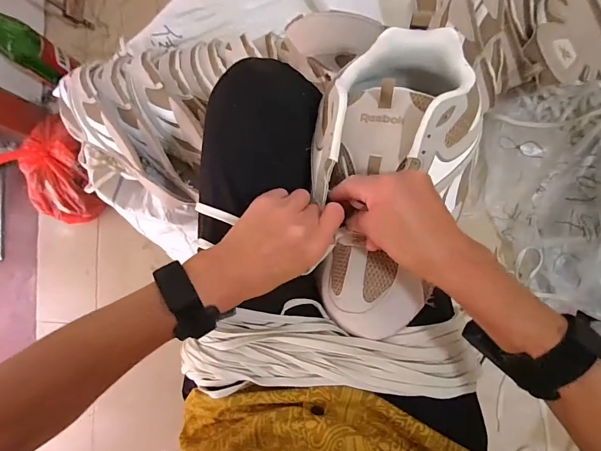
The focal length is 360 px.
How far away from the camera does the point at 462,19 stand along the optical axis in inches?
21.76

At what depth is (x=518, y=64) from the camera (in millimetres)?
576

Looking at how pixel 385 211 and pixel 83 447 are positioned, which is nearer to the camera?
pixel 385 211

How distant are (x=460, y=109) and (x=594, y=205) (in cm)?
48.4

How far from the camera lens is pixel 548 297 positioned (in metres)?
0.61

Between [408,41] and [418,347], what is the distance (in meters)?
0.27

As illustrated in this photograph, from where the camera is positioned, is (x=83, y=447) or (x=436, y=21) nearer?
(x=436, y=21)

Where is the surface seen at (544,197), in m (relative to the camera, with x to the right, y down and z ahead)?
(0.433, -0.046, 0.649)

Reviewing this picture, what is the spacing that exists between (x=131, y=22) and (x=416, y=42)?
29.94 inches

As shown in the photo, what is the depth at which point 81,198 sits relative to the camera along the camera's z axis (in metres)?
0.73

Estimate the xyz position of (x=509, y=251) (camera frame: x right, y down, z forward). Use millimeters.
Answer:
(374, 50, 642)

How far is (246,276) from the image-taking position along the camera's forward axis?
276mm

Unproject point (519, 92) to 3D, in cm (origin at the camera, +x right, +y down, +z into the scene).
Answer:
(39.0, -23.1, 66.8)

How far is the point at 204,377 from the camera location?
1.123 ft

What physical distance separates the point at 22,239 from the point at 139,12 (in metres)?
0.56

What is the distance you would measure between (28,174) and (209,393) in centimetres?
63.2

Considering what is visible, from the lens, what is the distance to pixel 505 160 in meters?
0.66

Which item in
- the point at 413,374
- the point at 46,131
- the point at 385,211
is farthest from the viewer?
the point at 46,131

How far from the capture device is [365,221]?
0.28 meters

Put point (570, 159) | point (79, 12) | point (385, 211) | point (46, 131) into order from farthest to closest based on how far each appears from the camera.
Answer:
point (79, 12), point (46, 131), point (570, 159), point (385, 211)

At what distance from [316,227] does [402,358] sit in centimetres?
14.9

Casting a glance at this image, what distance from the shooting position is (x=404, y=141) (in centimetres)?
32.1
